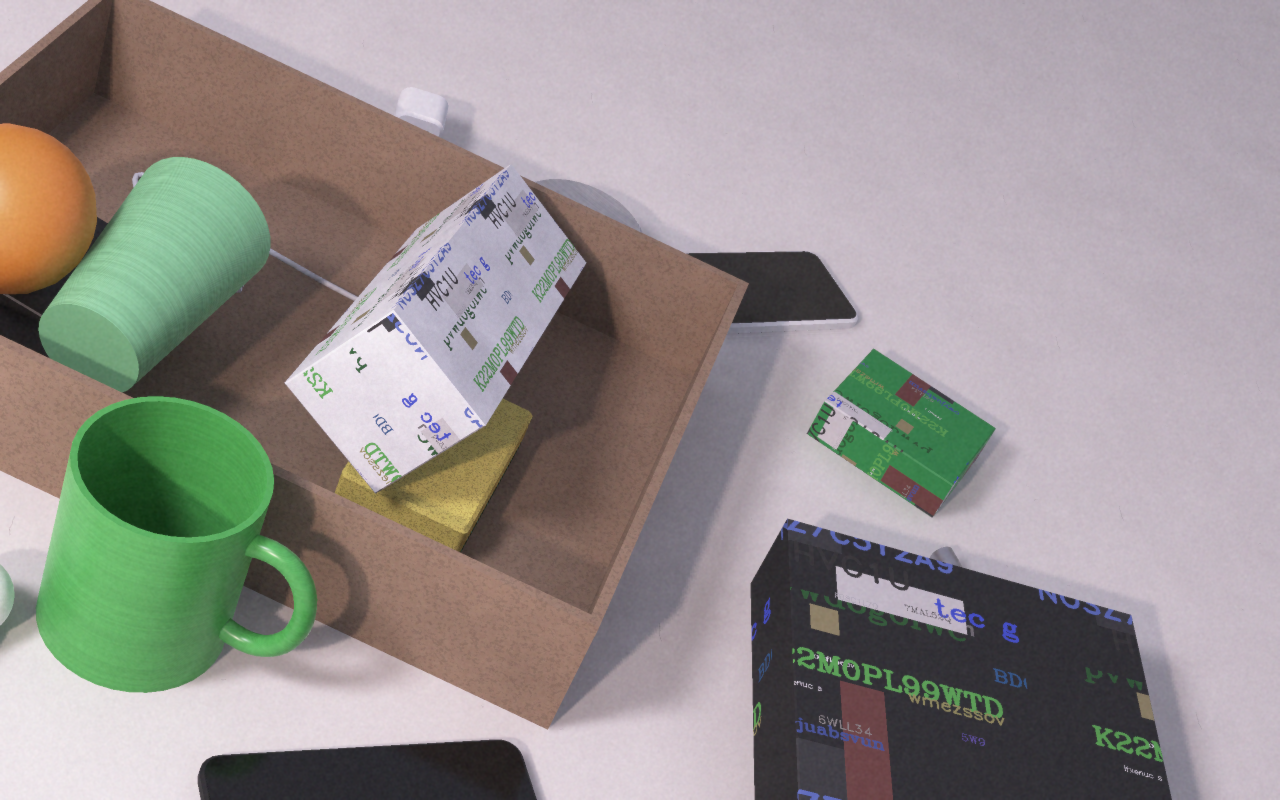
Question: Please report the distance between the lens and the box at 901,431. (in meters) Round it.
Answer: 1.14 m

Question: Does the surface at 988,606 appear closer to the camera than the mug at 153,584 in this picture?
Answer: nope

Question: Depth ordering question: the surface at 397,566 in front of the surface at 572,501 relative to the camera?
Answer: yep

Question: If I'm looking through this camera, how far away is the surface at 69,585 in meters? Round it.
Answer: 0.83 m

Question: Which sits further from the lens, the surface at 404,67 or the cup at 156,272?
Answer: the surface at 404,67

